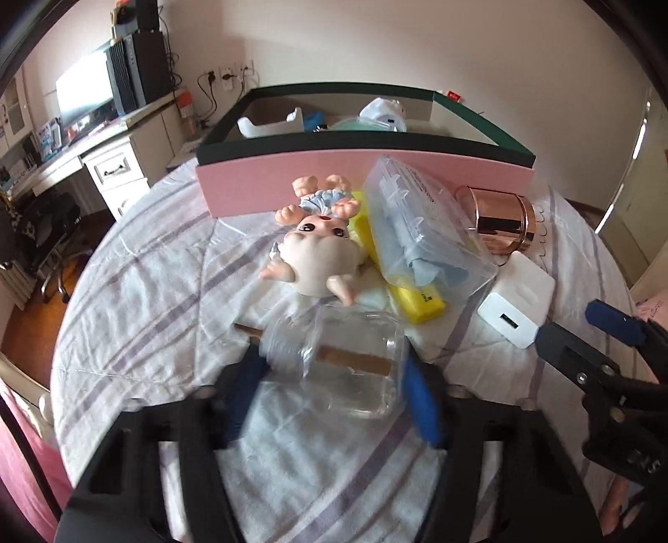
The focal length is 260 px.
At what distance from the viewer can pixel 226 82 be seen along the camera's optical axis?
90.9 centimetres

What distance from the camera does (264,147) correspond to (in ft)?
0.482

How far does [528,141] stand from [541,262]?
5.805 ft

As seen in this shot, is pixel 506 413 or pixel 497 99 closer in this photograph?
pixel 506 413

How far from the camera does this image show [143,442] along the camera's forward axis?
1.90 inches

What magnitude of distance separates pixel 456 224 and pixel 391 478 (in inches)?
4.74

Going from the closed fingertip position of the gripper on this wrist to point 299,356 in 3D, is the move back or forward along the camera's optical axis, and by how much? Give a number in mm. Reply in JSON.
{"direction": "back", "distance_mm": 33}

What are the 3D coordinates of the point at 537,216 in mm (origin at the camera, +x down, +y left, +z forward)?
(-58, -206, 186)

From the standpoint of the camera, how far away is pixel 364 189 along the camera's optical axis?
157 millimetres

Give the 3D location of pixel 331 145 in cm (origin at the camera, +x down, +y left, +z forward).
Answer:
(-8.3, -0.2, 15.0)

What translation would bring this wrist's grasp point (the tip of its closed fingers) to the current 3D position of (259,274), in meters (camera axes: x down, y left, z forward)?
(-0.035, 0.039, 0.015)

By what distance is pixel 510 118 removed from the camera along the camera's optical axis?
41.56 inches

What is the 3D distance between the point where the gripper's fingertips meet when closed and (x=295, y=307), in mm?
25

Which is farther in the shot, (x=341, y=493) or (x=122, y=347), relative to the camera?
(x=122, y=347)

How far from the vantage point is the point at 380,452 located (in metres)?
0.086

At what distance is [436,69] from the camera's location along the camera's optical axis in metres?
0.904

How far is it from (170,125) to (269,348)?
122.4cm

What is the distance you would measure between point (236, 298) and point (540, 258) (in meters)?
0.219

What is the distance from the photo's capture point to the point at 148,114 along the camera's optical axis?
67.6 centimetres

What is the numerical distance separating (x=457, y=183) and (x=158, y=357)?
231 mm

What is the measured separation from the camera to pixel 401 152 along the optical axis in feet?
0.502

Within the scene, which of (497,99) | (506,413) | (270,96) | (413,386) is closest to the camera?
(506,413)

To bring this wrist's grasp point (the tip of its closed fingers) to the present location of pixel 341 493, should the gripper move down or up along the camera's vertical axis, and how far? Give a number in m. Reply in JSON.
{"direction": "down", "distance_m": 0.051}

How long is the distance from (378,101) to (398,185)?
0.575 ft

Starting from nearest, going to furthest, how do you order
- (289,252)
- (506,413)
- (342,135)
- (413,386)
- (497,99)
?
(506,413), (413,386), (289,252), (342,135), (497,99)

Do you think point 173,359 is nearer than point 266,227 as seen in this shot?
Yes

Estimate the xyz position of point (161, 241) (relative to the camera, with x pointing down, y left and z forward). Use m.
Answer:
(-0.026, 0.126, 0.164)
